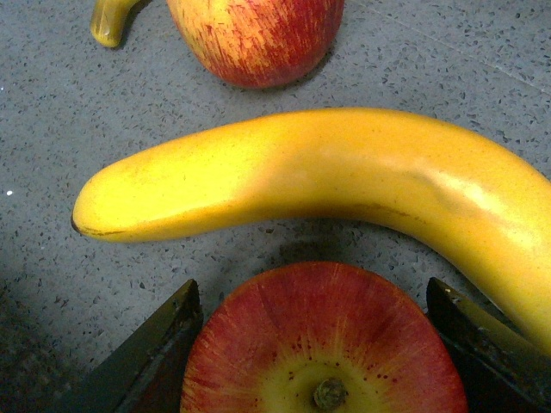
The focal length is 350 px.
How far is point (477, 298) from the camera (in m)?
0.123
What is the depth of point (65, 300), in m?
0.153
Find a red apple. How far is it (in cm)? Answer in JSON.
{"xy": [311, 331], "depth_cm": 7.2}
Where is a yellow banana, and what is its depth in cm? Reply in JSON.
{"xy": [422, 176], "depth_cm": 10.4}
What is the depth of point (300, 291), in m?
0.074
